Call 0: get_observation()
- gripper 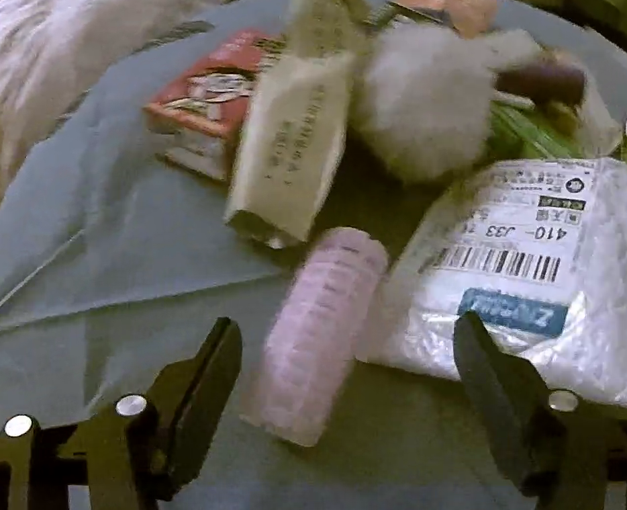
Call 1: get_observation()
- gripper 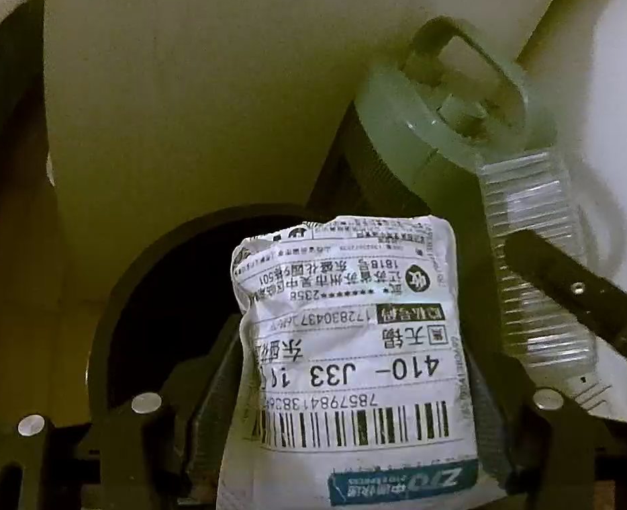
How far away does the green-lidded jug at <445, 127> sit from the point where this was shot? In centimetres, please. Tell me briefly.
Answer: Estimated at 30.9 cm.
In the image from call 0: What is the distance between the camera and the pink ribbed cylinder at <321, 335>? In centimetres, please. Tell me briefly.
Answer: Close to 12.1 cm.
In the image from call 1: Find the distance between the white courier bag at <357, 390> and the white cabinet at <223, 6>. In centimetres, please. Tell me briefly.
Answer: They're about 38.5 cm apart.
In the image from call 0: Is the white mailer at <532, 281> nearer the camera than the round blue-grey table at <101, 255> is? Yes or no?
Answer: yes
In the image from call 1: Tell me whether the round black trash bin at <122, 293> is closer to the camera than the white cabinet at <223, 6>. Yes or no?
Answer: yes
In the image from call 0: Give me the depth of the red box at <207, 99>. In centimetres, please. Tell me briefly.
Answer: The camera is 17.1 cm from the red box at <207, 99>.
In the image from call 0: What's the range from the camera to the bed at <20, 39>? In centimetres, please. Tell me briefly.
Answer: 40.9 cm or so.
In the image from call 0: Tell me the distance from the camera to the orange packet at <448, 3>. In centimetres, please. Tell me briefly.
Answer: Estimated at 26.4 cm.
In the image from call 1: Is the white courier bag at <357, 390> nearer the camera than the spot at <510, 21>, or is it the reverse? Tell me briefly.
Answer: Going with the white courier bag at <357, 390>.
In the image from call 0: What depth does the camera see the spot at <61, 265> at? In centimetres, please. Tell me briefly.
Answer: Depth: 15.0 cm.
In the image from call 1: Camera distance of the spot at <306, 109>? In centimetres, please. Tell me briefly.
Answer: The camera is 46.5 cm from the spot at <306, 109>.
